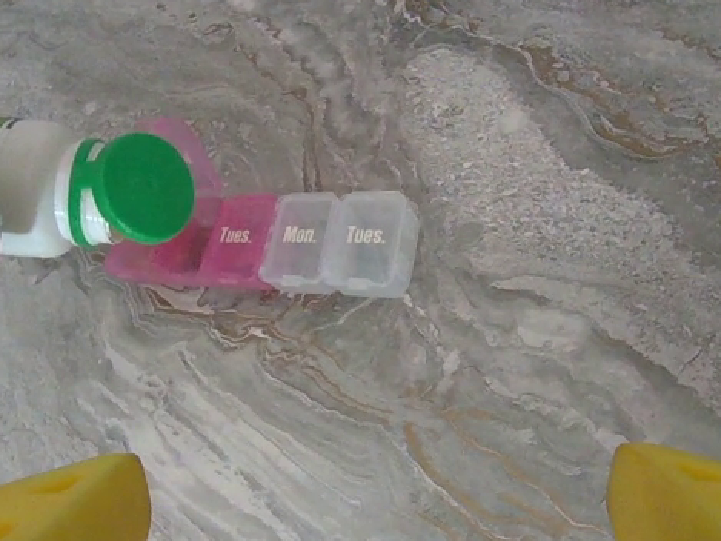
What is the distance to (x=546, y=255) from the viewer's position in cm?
22.1

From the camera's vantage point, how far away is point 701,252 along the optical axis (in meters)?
0.201

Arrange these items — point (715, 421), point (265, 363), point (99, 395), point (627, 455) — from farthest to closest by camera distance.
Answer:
point (99, 395) → point (265, 363) → point (715, 421) → point (627, 455)

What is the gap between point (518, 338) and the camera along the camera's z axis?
0.213m

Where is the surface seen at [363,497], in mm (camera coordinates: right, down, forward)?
(1, 79, 212)

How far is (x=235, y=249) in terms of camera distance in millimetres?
248

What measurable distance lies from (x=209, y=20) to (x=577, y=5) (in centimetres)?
21.5

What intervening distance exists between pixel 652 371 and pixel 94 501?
17.2 cm

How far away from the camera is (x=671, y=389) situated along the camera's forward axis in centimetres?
18.8

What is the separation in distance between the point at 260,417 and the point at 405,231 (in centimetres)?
9.3

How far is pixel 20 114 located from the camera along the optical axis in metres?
0.396

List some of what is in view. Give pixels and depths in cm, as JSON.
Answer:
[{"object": "pill case", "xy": [292, 243], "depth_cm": 23.9}]

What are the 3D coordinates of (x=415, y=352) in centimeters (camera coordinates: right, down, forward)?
(2.1, 3.1, 22.6)

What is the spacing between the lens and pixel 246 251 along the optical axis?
245 mm

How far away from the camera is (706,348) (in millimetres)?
189

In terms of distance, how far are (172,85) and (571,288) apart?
0.835ft

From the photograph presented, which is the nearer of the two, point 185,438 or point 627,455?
point 627,455

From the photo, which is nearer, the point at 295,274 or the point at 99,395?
the point at 295,274
